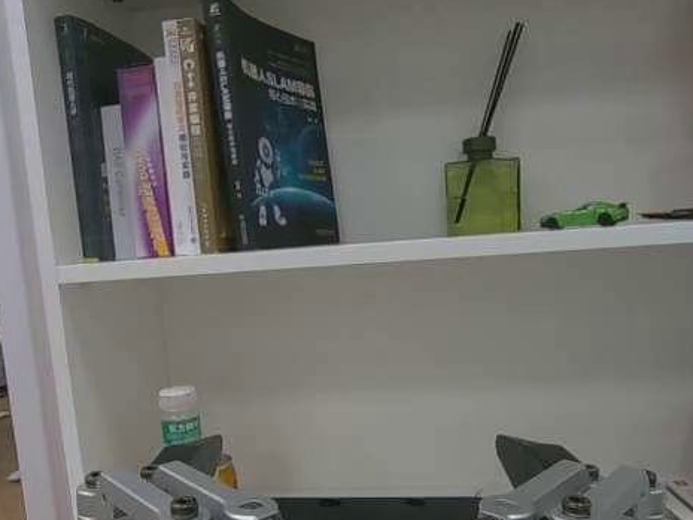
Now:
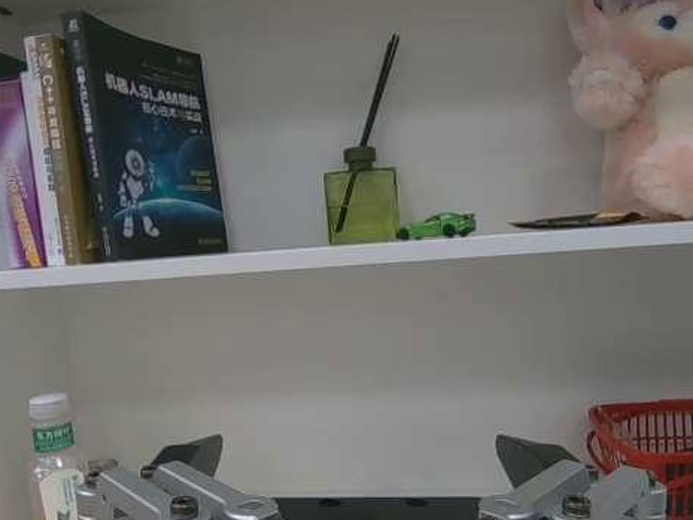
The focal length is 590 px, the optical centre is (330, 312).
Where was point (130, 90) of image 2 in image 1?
[259, 76]
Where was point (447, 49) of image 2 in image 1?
[569, 38]
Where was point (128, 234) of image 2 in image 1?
[263, 223]
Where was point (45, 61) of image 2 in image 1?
[186, 46]
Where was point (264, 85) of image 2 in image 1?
[378, 74]
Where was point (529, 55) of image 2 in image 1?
[654, 44]
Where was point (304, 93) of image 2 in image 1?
[420, 82]
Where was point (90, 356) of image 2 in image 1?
[189, 350]
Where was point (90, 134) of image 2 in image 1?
[229, 120]
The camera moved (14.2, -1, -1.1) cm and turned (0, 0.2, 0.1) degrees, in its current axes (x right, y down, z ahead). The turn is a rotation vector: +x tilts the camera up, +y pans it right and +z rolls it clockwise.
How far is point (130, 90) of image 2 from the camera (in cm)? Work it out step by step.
Same point in image 1: (259, 76)
Lens distortion: small
With the camera's turn undone = (259, 76) rotated by (0, -0.2, -0.1) degrees = (256, 76)
Parallax in x = 256 - 130 = 126 px
Pixels from centre = 256 - 330 = -74 px
Depth = (focal length * move right - pixels from centre * move ahead) / parallax = (590 * 14.2 - (-74) * (-1.1)) / 126 = (8378 - 81.4) / 126 = 8296.6 / 126 = 65.8 cm
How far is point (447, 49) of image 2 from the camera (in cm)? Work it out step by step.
Same point in image 1: (569, 38)
Lens distortion: small
With the camera's turn undone = (569, 38) rotated by (0, -0.2, -0.1) degrees = (566, 38)
Parallax in x = 566 - 447 = 119 px
Pixels from centre = 566 - 330 = 236 px
Depth = (focal length * move right - pixels from centre * move ahead) / parallax = (590 * 14.2 - 236 * (-1.1)) / 119 = (8378 - (-259.6)) / 119 = 8637.6 / 119 = 72.6 cm
